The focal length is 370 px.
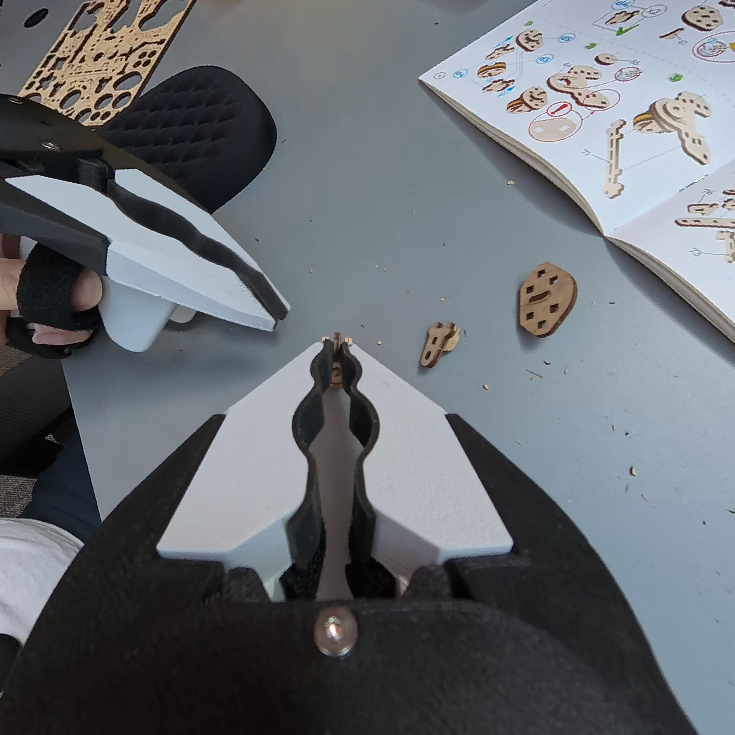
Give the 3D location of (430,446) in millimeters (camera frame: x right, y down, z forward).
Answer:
(14, 18, 86)

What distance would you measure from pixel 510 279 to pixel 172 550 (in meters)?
0.165

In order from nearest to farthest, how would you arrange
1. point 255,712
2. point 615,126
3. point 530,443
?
point 255,712 → point 530,443 → point 615,126

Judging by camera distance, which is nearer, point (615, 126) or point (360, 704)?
point (360, 704)

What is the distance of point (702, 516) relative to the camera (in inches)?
5.06

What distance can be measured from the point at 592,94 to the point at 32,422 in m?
0.489

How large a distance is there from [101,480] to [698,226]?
290 mm

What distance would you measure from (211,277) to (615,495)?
6.67 inches

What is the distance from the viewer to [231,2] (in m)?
0.318

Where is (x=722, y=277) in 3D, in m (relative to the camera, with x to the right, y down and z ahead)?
(0.129, -0.033, 0.146)

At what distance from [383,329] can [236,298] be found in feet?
0.224

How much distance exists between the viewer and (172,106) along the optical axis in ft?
0.817

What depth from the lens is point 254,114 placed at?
23.1 cm

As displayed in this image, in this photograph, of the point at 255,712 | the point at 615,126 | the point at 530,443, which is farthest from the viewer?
the point at 615,126

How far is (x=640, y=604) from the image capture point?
4.85 inches

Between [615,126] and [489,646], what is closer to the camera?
[489,646]

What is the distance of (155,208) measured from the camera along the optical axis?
0.520ft

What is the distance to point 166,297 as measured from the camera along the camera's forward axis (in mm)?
138

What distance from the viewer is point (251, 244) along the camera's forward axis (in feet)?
0.702

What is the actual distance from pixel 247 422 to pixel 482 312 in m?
0.120

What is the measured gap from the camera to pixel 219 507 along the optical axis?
0.226 ft

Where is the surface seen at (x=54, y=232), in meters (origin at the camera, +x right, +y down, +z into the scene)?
(-0.107, -0.046, 0.118)
